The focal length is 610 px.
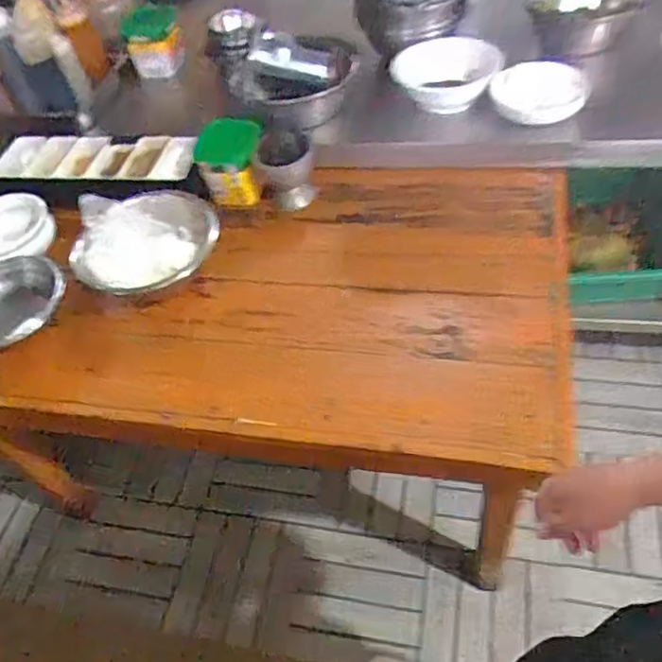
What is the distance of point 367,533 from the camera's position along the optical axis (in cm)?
155.0

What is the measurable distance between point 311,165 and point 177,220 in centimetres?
28.3

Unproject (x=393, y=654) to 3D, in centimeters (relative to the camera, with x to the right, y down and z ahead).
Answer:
(14.4, 74.2, 140.0)

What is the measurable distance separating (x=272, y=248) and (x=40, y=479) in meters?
0.941

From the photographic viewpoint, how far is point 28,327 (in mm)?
1102

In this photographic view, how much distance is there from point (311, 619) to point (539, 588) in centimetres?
54.0

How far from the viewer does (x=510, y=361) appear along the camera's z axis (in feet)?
3.110

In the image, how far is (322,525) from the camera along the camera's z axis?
5.146 feet

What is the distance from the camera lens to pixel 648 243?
1739 millimetres

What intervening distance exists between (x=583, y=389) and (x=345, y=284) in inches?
38.54

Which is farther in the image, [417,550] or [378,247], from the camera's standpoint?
[417,550]

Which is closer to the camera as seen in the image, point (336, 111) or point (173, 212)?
point (173, 212)

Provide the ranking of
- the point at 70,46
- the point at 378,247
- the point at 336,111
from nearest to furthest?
1. the point at 378,247
2. the point at 336,111
3. the point at 70,46

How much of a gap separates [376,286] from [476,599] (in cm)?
83.0

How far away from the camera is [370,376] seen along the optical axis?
960 mm

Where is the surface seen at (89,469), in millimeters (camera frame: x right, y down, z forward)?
(-640, 367, 1617)

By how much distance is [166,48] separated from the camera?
58.07 inches

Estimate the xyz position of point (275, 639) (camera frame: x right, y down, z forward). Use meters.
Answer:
(-0.131, 0.729, 1.441)

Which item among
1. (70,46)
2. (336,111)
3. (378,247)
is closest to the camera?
(378,247)

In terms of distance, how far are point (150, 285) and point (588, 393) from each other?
1.258 m

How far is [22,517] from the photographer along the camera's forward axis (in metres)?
1.719

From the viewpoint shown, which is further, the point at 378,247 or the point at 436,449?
the point at 378,247

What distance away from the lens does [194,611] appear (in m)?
1.477
